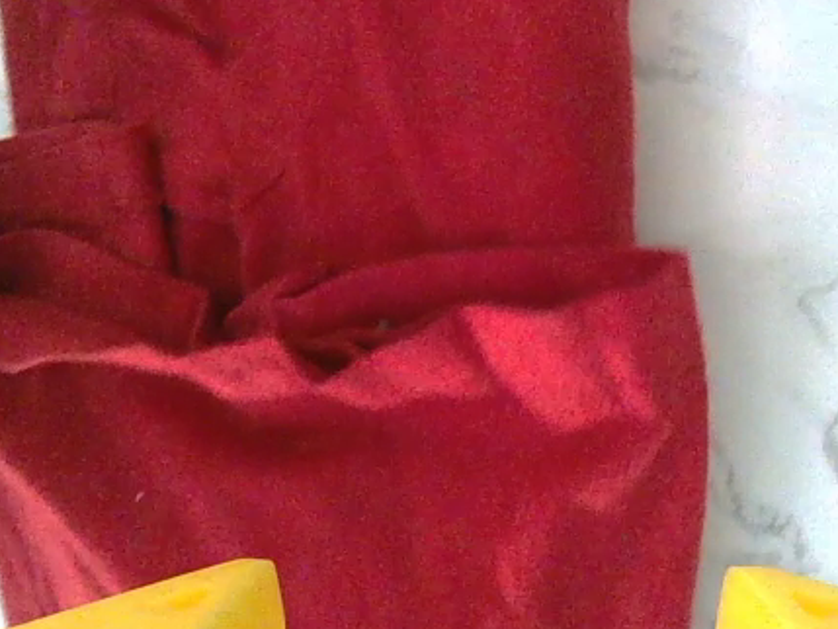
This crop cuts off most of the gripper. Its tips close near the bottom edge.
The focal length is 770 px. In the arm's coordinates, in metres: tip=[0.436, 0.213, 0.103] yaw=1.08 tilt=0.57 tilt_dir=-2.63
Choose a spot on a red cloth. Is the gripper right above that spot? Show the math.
Red cloth: at (293, 290)
Where the gripper would land: (655, 458)
Gap right in the image ≈ -0.087 m
Gap up in the image ≈ 0.027 m
Image right, in the arm's axes = (cos(yaw), sin(yaw)) = (cos(1.08), sin(1.08)) = (0.471, 0.882)
Image up, in the arm's axes = (-sin(yaw), cos(yaw)) = (-0.882, 0.471)
Move = gap right × image right + gap up × image up = -0.087 × (0.471, 0.882) + 0.027 × (-0.882, 0.471) = (-0.065, -0.064) m
Target = tip + move = (0.436, 0.213) + (-0.065, -0.064) = (0.371, 0.149) m
Length of the move = √((-0.065)² + (-0.064)²) = 0.091 m
Lined up (within 0.02 m)? 0.091 ≥ 0.02, so no
